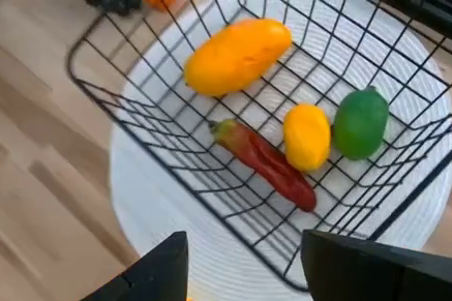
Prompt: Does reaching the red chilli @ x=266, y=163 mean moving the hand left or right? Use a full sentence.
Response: For alignment with the red chilli @ x=266, y=163, the direction of travel is right.

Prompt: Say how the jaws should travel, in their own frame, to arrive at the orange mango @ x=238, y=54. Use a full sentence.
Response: The hand-frame displacement from the fingertips to the orange mango @ x=238, y=54 is 1.2 cm right, 6.3 cm up and 26.3 cm forward.

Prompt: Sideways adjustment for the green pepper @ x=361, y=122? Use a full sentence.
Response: To line the gripper up with the green pepper @ x=361, y=122, it needs to move 12.3 cm right.

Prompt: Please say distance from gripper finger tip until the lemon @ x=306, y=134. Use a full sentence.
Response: The separation between the fingertips and the lemon @ x=306, y=134 measures 22.9 cm.

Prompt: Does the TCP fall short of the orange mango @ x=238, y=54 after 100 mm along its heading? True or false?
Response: true

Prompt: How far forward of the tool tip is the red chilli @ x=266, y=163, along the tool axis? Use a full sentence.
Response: The forward distance from the fingertips along the tool axis to the red chilli @ x=266, y=163 is 22.6 cm.

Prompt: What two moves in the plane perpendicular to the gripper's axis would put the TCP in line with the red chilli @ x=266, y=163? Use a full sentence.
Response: To line the gripper up with the red chilli @ x=266, y=163 in its own frame, it should move 3.9 cm right and 4.0 cm down.

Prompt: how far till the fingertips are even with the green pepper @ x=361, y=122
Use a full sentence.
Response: The approach-axis offset between the TCP and the green pepper @ x=361, y=122 is 21.2 cm.

